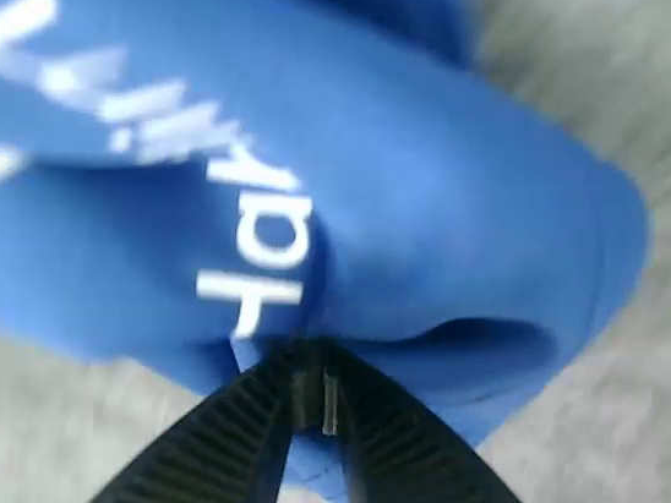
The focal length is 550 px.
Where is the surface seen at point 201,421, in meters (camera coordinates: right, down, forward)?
(-0.024, 0.030, 0.099)

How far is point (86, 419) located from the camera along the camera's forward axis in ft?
0.544

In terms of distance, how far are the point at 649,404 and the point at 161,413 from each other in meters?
0.133

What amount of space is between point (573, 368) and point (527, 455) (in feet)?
0.123

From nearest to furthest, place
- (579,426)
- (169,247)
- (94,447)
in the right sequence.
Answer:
(169,247), (579,426), (94,447)

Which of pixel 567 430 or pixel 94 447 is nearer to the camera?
pixel 567 430

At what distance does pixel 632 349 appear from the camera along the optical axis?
0.418ft

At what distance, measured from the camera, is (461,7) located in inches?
3.54

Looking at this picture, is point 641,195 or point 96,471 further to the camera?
point 96,471

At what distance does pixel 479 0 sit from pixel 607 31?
0.86 inches

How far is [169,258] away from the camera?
0.367 feet

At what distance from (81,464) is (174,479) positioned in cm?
11.7

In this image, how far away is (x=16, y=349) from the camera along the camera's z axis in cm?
15.0

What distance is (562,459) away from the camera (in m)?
0.155

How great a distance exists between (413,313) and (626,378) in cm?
6.2

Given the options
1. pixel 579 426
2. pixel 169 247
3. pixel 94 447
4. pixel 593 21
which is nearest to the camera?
pixel 593 21

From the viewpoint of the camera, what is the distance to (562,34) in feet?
0.297

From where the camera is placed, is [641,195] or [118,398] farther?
[118,398]

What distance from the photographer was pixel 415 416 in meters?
0.101

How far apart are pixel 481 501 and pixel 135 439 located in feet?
0.404

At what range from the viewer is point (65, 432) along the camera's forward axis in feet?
0.563

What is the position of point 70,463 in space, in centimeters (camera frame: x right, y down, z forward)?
(-8.6, 6.9, 18.2)

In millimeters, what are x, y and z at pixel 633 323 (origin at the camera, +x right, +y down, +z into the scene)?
(68, 16, 123)
